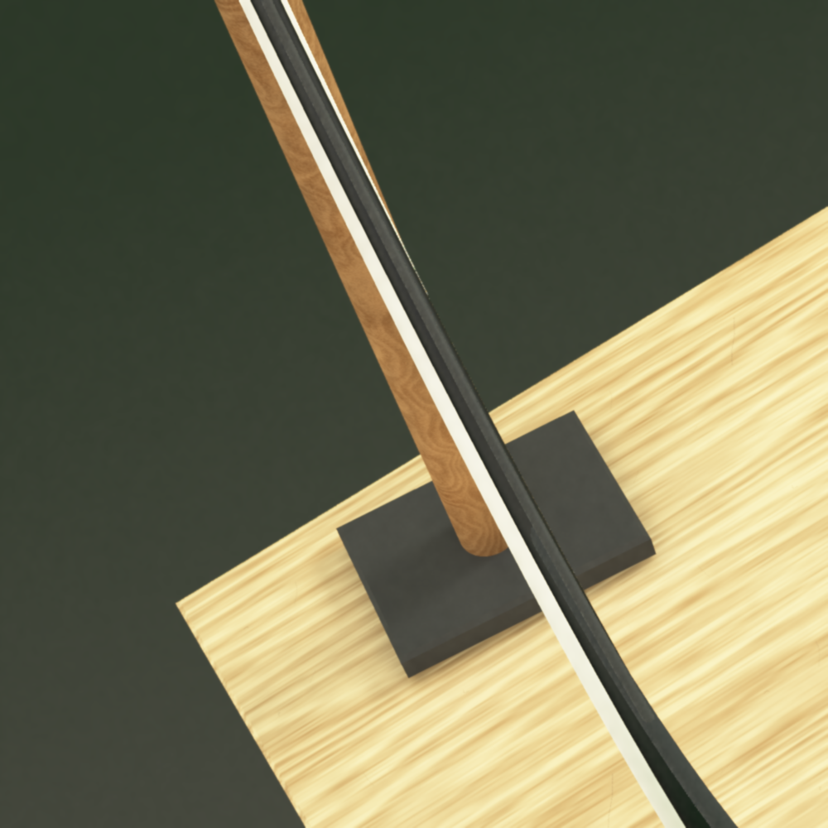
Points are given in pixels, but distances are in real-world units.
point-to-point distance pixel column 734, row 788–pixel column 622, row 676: 28.9cm
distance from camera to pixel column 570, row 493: 95.4cm
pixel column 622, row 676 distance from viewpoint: 60.2cm
